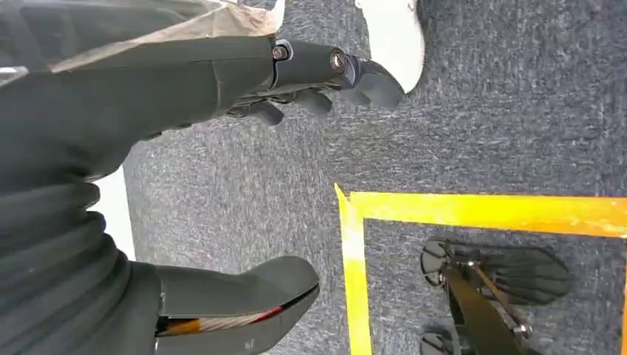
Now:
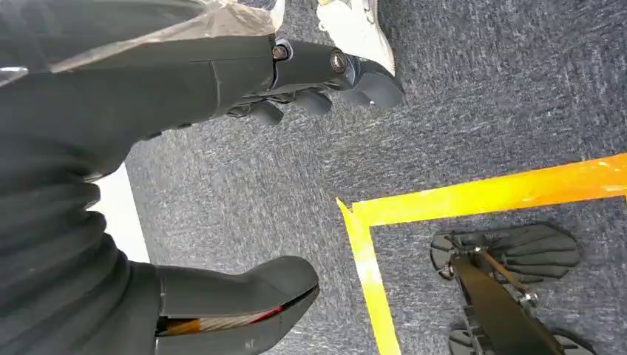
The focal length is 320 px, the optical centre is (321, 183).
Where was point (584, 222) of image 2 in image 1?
[580, 256]
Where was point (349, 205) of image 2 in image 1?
[347, 193]
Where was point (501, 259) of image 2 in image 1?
[491, 276]
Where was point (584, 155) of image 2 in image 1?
[598, 191]
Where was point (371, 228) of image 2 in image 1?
[365, 220]
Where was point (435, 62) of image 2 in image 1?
[467, 65]
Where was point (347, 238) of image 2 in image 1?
[338, 225]
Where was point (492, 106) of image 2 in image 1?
[517, 123]
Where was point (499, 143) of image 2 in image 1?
[515, 162]
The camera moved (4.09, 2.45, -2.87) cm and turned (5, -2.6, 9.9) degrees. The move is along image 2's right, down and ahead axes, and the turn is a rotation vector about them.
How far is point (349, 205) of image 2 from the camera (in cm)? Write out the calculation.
In image 1: (347, 193)
Lens distortion: small
With the camera's turn undone = (347, 193) rotated by (-5, 2.6, -9.9) degrees = (366, 215)
Disparity in x = 366 − 349 = 17 px
Pixels from centre = 366 − 321 = 45 px
Depth = (focal length × move right − pixels from centre × move ahead) ÷ disparity = (320 × 4.09 − 45 × (-2.87)) ÷ 17 = (1308.8 − (-129.15)) ÷ 17 = 1437.95 ÷ 17 = 84.6 cm
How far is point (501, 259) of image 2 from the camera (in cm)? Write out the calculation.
In image 1: (491, 276)
Lens distortion: small
With the camera's turn undone = (491, 276) rotated by (-5, 2.6, -9.9) degrees = (532, 276)
Disparity in x = 532 − 501 = 31 px
Pixels from centre = 532 − 321 = 211 px
Depth = (focal length × move right − pixels from centre × move ahead) ÷ disparity = (320 × 4.09 − 211 × (-2.87)) ÷ 31 = (1308.8 − (-605.57)) ÷ 31 = 1914.37 ÷ 31 = 61.8 cm
